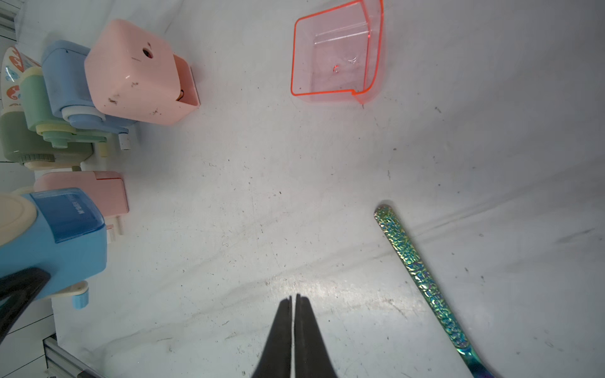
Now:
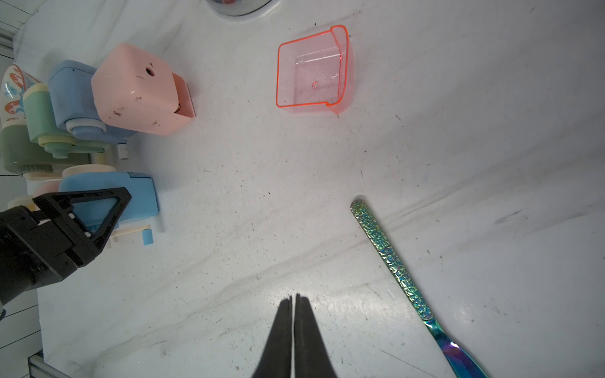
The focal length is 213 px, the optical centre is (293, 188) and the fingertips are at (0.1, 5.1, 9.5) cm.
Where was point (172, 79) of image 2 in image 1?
[173, 61]
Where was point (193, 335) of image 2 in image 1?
[199, 335]
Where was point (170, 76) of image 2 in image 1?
[171, 58]
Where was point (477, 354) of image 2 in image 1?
out of view
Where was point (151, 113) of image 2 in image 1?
[150, 101]
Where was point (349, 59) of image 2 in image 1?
[382, 37]
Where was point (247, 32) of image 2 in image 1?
[258, 6]
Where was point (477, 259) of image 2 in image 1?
[529, 284]
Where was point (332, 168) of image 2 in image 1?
[353, 167]
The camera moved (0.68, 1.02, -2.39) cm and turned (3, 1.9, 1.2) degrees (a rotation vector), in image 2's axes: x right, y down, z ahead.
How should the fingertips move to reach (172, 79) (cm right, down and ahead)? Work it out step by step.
Match in image 1: (173, 61)
Lens distortion: small
Without the rotation = (173, 61) rotated by (-3, -1.9, -1.2) degrees = (165, 76)
Disparity in x = 165 - 172 = -7 px, too small to triangulate
Estimated depth ≈ 22.8 cm
Right of the camera ≈ -13.0 cm
Down from the camera ≈ -11.0 cm
From the fingertips = (right, down, depth) - fingertips = (-13.0, -11.0, 22.8) - (0.1, 5.1, 9.5) = (-13.1, -16.1, 13.3) cm
Between the fingers? no
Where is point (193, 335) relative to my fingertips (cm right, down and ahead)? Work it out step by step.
Match in image 1: (199, 335)
Lens distortion: small
Without the rotation = (199, 335) rotated by (-3, -1.9, -1.2) degrees = (190, 357)
Disparity in y = 357 - 335 = 22 px
Pixels from centre = 357 - 188 = 169 px
Depth = (focal length · move down - pixels from centre · move ahead) / disparity = (213 · 1.02 - 169 · (-2.39)) / 22 = (217.26 - (-403.91)) / 22 = 621.17 / 22 = 28.2 cm
Right of the camera ≈ -13.3 cm
Down from the camera ≈ 18.1 cm
From the fingertips = (right, down, depth) - fingertips = (-13.3, 18.1, 28.2) - (0.1, 5.1, 9.5) = (-13.4, 13.0, 18.7) cm
Between the fingers? no
